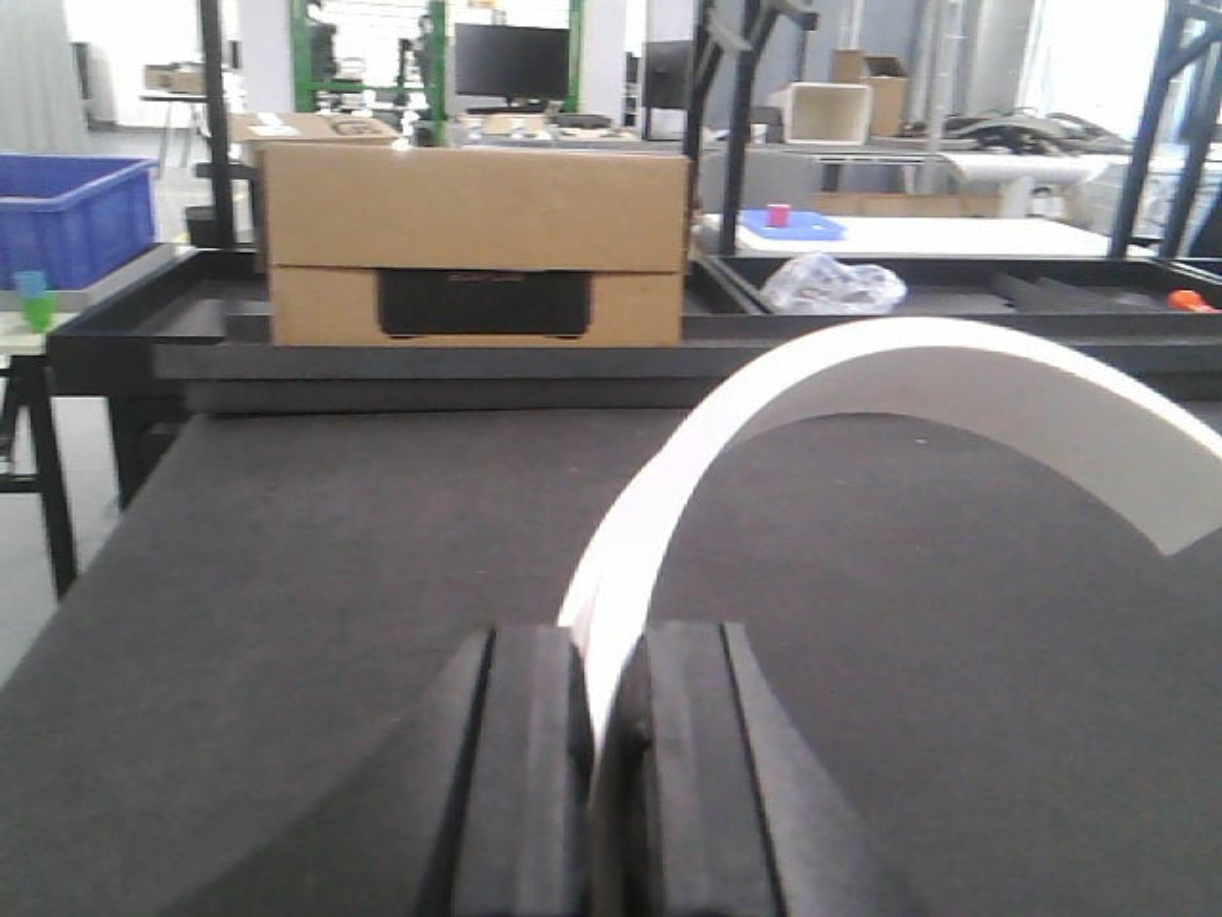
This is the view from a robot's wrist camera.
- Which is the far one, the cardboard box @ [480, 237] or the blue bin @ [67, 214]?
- That's the blue bin.
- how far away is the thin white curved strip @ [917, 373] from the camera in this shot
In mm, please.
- Roughly 166 millimeters from the viewpoint.
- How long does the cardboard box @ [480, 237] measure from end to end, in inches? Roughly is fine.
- Best guess, 18 inches.
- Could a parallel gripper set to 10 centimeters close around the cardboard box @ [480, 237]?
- No
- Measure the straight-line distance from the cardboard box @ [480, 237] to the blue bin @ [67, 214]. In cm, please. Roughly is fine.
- About 90 centimeters, straight-line.
